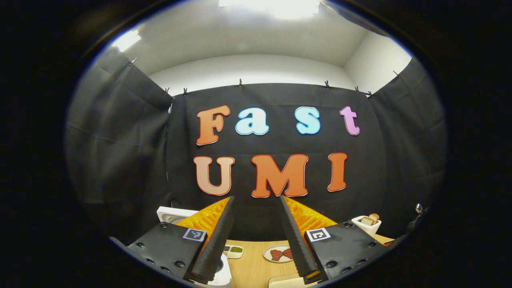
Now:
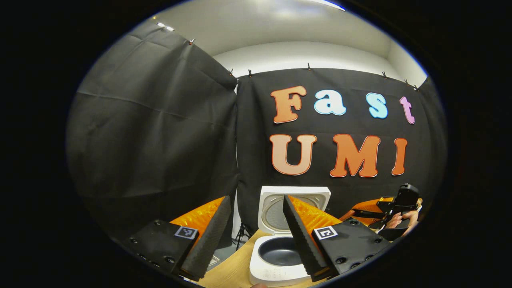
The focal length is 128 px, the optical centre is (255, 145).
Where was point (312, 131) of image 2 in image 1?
[231, 153]
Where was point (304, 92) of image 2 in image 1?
[227, 111]
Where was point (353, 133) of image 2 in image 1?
[274, 153]
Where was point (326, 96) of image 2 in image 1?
[250, 115]
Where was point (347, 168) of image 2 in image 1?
[269, 188]
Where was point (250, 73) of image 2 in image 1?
[185, 91]
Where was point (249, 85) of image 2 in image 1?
[181, 104]
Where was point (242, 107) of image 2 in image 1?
[172, 127]
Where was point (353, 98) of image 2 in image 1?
[280, 114]
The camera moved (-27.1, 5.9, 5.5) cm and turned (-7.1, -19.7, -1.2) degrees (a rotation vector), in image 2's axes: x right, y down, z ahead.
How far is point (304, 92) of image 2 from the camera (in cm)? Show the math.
Same point in image 1: (227, 111)
Lens distortion: too large to triangulate
Estimated depth ≈ 90.8 cm
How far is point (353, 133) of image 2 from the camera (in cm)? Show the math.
Same point in image 1: (274, 153)
Lens distortion: too large to triangulate
Estimated depth ≈ 70.1 cm
